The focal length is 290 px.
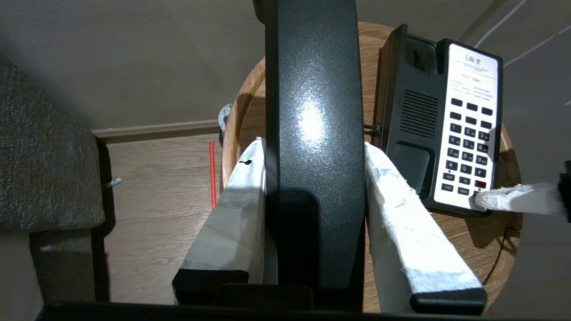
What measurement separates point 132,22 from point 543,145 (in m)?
0.96

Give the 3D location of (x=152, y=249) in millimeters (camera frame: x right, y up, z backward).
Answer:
(-376, -233, -792)

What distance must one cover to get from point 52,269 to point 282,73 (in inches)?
23.73

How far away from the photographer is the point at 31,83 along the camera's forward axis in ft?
1.52

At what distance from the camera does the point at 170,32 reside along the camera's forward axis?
18.14 inches

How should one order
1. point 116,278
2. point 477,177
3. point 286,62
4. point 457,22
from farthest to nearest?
point 116,278 → point 457,22 → point 477,177 → point 286,62

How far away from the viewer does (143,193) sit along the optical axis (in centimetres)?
82.3

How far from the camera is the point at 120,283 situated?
75.8 centimetres

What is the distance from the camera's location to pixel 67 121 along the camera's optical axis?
0.56m

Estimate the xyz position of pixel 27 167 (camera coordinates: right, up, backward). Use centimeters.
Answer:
(-37.6, -0.2, -41.0)

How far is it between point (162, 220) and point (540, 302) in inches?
44.25

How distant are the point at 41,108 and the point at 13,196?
0.18m

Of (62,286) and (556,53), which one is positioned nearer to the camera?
(62,286)

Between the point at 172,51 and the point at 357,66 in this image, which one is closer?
the point at 357,66

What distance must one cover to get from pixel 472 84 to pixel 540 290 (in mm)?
849

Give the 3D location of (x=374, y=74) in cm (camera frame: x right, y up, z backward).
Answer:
(11.0, 11.6, -36.6)

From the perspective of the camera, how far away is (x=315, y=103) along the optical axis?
9.3 cm

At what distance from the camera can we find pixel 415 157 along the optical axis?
12.70 inches

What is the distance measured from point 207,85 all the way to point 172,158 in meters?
0.32

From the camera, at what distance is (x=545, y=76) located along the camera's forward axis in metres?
0.71

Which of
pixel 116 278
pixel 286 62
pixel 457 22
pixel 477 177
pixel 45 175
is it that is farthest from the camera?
pixel 116 278

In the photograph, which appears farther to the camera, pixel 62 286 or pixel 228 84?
pixel 228 84

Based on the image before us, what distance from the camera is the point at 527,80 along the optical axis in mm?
751
